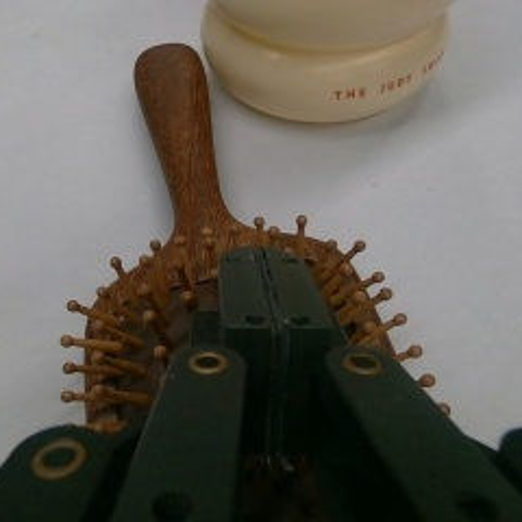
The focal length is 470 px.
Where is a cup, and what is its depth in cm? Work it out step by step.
Location: (325, 66)
Edges: (209, 61), (438, 61)
Size in pixels = 438 - 209 = 229 px
Actual size: about 8.9 cm
Depth = focal length * actual size / size in pixels = 470 * 8.9 / 229 = 18.3 cm
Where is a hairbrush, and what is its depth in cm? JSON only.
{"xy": [177, 140], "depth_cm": 17.4}
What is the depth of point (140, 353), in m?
0.117
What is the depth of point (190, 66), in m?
0.194
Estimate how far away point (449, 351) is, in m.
0.140
